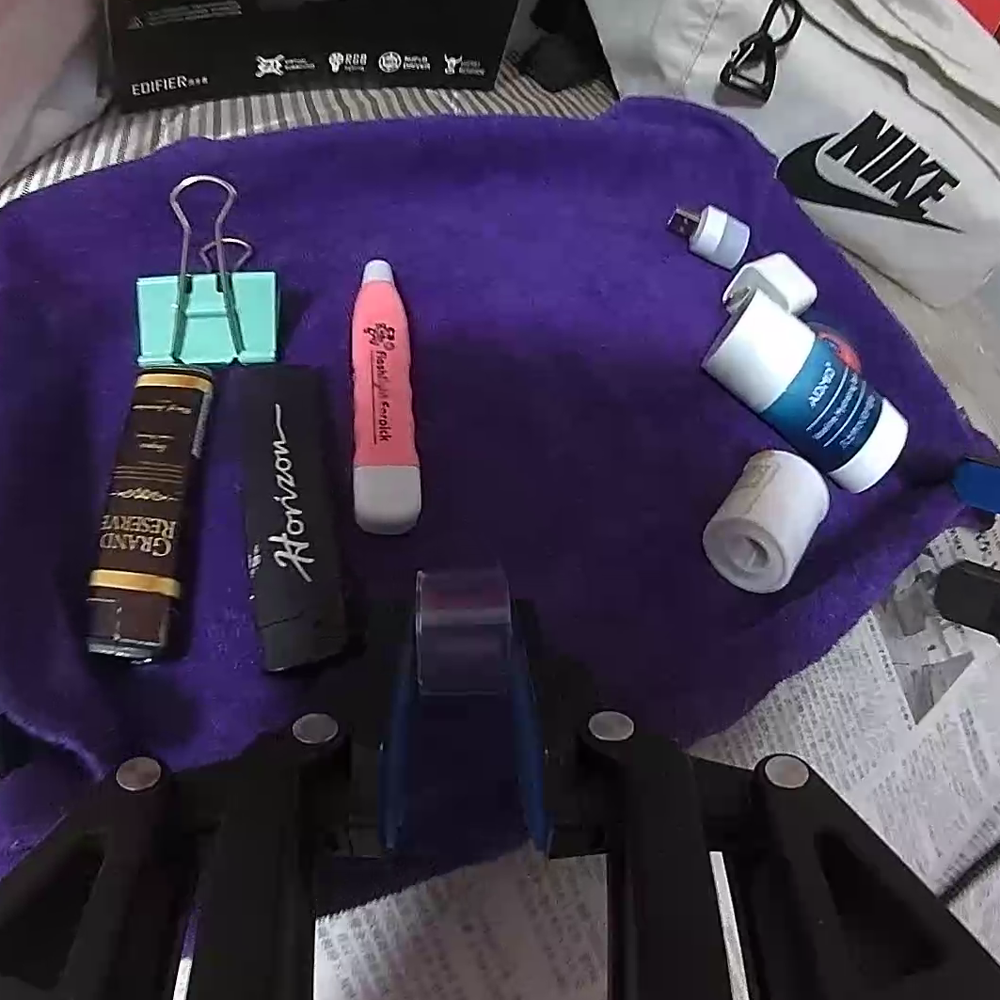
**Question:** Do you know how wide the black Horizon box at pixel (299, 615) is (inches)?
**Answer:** 0.8 inches.

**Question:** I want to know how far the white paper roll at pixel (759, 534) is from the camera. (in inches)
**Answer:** 5.4 inches.

